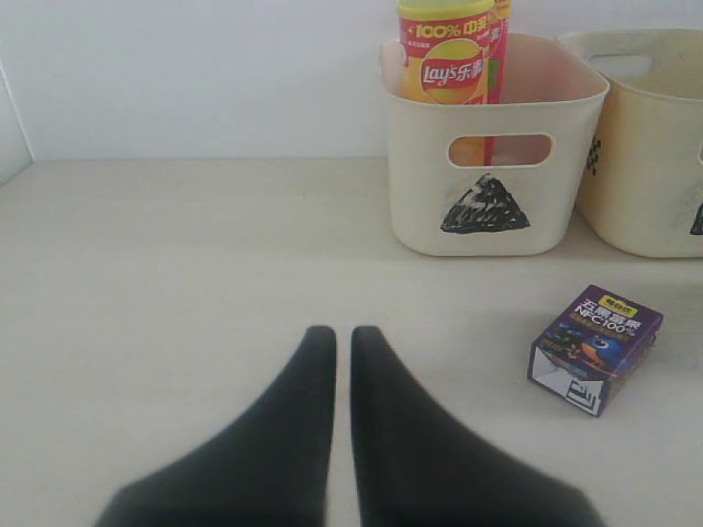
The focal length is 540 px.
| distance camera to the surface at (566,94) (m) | 0.52 |
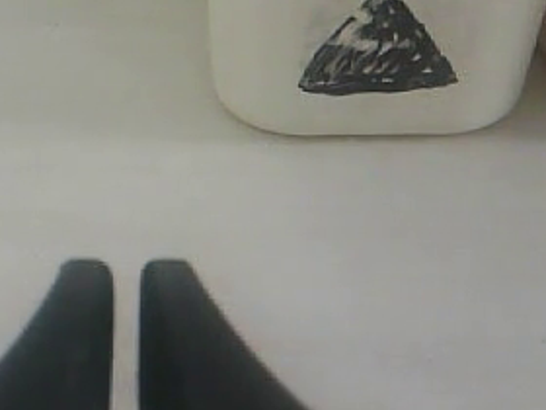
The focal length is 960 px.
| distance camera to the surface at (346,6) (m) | 0.44 |
